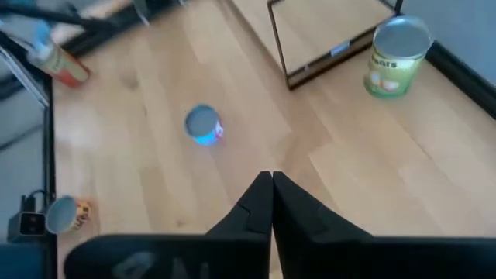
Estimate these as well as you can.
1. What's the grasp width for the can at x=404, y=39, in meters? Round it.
About 0.07 meters
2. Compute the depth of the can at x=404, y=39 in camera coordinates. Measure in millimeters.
About 314 millimeters
